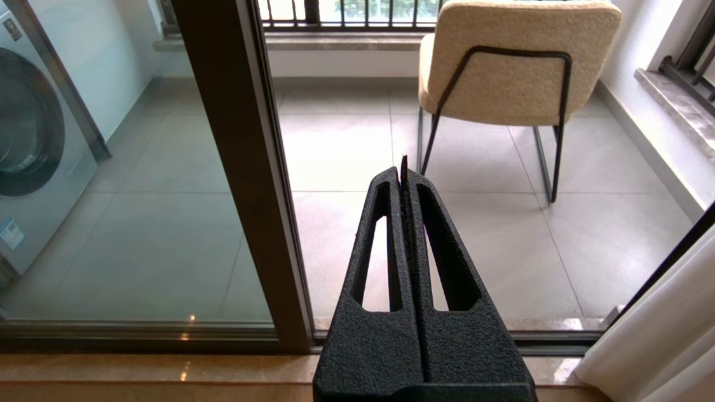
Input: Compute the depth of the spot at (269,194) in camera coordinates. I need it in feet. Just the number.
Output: 2.2
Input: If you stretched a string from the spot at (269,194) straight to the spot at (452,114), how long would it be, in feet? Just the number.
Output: 3.2
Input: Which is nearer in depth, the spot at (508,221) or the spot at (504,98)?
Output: spot at (504,98)
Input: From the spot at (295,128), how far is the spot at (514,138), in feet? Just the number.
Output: 3.5
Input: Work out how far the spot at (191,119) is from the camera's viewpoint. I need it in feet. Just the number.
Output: 1.9
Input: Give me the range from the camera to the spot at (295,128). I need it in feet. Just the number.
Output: 6.7
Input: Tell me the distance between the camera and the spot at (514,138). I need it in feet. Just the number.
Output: 6.4
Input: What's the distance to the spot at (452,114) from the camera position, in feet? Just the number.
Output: 4.8
